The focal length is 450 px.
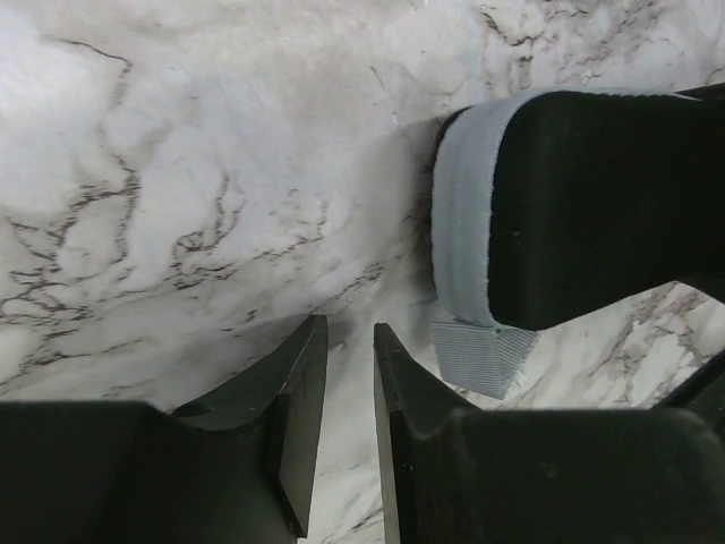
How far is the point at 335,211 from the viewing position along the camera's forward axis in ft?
0.480

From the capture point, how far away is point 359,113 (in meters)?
0.142

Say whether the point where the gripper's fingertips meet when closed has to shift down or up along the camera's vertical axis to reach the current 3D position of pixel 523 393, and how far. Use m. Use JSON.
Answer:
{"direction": "down", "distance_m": 0.039}

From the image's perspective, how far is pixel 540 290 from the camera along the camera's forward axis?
126mm

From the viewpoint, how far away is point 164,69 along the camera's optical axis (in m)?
0.113

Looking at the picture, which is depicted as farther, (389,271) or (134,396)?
(389,271)

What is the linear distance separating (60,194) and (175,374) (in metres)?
0.058

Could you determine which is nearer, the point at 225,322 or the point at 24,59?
the point at 24,59

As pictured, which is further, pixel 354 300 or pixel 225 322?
pixel 354 300

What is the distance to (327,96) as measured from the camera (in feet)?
0.445

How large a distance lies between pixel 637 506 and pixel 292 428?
61mm

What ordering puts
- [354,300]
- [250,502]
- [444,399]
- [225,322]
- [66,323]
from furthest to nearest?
[354,300], [225,322], [66,323], [444,399], [250,502]

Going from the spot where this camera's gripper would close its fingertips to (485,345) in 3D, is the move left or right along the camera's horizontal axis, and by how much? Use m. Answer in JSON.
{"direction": "right", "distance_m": 0.046}

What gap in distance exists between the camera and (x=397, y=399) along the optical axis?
0.082 meters

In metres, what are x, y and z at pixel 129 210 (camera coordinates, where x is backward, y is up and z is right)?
(-0.117, 0.018, -0.063)

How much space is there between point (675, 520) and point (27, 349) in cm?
13.7

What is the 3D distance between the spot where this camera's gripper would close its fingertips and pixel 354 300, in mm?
14

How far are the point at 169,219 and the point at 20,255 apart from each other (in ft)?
0.116

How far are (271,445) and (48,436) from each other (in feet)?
0.111

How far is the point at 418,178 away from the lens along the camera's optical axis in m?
0.159

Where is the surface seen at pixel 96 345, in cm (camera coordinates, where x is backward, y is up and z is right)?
(-12.1, -1.9, -7.4)

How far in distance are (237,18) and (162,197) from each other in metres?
0.052

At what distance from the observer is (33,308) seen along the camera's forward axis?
4.39 inches

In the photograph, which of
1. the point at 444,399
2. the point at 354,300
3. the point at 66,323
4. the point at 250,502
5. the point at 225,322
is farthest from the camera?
the point at 354,300

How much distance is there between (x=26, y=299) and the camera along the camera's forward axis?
11.0 centimetres

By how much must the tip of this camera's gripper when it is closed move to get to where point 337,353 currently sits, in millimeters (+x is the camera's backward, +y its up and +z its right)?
(-11, -8, -4)

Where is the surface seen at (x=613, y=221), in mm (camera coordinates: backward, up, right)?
(-132, 17, 75)
